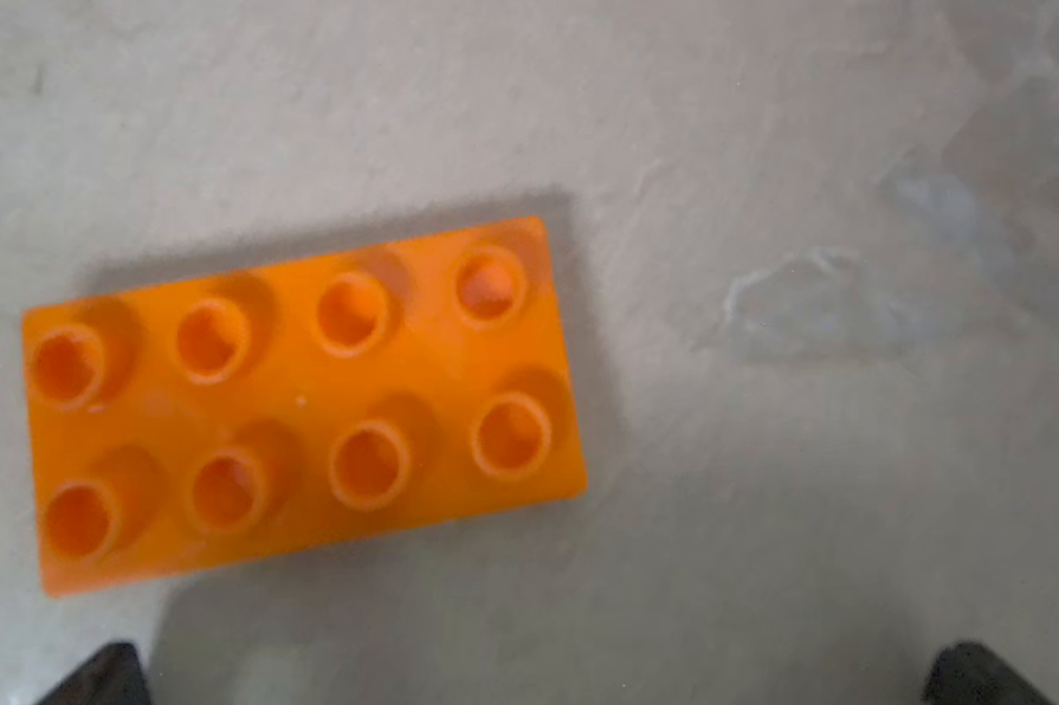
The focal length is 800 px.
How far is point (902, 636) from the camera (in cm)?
10.3
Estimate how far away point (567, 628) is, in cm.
10.2
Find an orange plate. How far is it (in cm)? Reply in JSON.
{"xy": [268, 411], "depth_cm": 9.4}
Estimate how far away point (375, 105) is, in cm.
11.2
